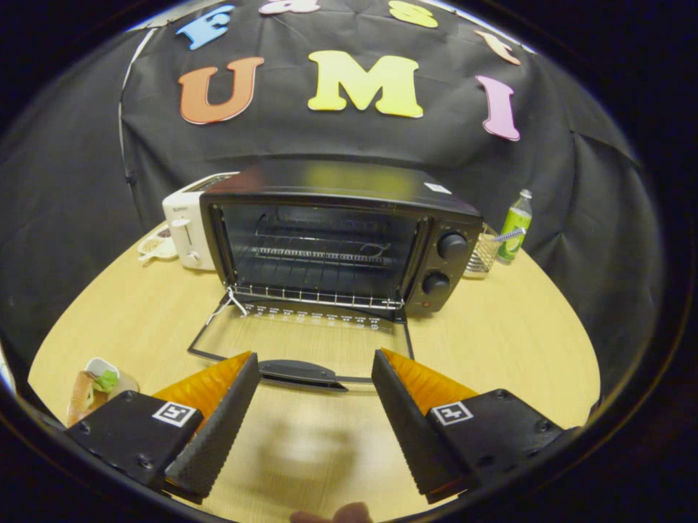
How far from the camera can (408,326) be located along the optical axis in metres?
0.339

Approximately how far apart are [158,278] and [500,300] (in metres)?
0.717

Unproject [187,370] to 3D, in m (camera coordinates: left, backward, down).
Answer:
(0.202, -0.216, 0.165)

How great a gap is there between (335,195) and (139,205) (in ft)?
2.989

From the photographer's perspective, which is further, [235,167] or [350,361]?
[235,167]

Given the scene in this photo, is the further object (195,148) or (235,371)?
(195,148)

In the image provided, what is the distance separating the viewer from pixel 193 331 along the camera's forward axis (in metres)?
0.278

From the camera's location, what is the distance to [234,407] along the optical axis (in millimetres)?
80

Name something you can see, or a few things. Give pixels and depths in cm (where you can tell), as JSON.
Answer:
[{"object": "green bottle", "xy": [512, 222], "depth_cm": 48.0}, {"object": "door handle", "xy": [300, 372], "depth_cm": 22.8}, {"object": "light wooden table", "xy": [500, 341], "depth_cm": 31.4}, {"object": "wire basket", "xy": [486, 250]}, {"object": "wire rack", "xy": [318, 254]}, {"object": "white pop-up toaster", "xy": [187, 232], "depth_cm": 33.7}]

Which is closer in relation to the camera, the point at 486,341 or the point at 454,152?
the point at 486,341

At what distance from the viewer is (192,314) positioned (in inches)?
12.17

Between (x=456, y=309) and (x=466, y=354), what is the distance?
10.5 cm

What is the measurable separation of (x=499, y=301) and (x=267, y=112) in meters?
0.831

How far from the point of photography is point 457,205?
0.252 meters

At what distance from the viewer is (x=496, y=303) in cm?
39.6

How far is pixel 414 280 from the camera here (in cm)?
30.2

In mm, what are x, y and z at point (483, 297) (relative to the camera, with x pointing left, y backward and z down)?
(-273, -411, 80)

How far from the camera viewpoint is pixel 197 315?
0.308 meters
